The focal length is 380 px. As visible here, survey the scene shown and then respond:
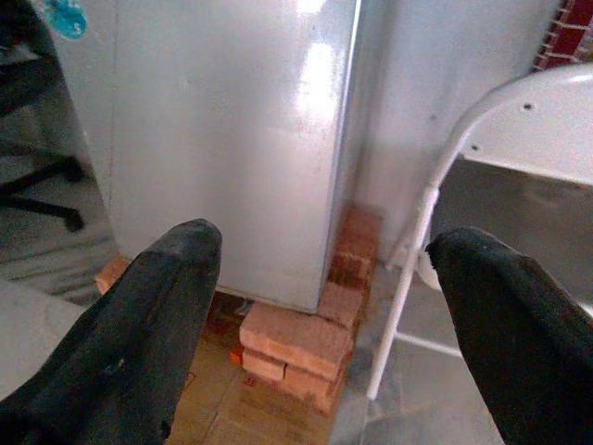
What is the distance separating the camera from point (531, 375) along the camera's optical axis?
65 mm

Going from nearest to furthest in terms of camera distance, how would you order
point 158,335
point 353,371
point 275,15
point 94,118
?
point 158,335 → point 275,15 → point 94,118 → point 353,371

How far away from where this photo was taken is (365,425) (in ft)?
2.558

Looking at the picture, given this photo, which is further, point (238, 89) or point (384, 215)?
point (384, 215)

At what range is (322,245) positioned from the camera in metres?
0.618

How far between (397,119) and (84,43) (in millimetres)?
660

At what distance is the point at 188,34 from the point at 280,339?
53.1cm

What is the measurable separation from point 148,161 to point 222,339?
48.7cm

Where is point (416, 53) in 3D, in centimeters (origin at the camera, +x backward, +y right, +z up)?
(-81.5, 25.9, 36.3)

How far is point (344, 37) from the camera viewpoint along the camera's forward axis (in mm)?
417

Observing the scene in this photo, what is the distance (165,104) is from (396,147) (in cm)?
59.6

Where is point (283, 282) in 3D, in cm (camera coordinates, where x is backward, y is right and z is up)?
(-69.4, -2.8, -11.7)

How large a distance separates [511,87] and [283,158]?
0.289m

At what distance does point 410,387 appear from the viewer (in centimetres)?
84.5

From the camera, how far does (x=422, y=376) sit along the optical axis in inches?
34.03

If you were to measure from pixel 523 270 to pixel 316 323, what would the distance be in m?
0.693

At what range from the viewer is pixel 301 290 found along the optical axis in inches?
27.38

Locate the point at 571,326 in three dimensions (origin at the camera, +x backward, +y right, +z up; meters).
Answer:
(-0.060, 0.044, -0.017)

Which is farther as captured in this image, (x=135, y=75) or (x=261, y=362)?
(x=261, y=362)

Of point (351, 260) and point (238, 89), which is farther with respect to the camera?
point (351, 260)

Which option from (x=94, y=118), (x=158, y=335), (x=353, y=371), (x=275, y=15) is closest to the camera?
(x=158, y=335)

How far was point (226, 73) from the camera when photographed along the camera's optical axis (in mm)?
479

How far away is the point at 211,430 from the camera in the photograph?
2.464ft
